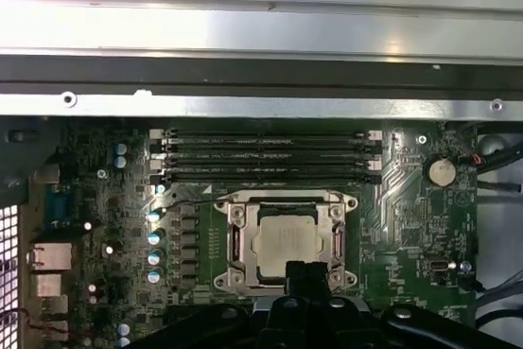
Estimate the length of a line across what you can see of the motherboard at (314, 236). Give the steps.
Physical size ≈ 30.3 cm
Edge pixels: (39, 236), (476, 236)
Size in pixels = 476 - 39 = 437 px
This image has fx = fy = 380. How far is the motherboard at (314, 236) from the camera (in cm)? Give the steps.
Distance = focal length · physical size / size in pixels = 380 · 30.3 / 437 = 26.3 cm
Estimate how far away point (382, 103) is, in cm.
12.2
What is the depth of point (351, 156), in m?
0.270
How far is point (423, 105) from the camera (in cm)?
12.3
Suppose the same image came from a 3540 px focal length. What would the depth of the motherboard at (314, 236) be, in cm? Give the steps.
Distance = focal length · physical size / size in pixels = 3540 · 30.3 / 437 = 245.5 cm
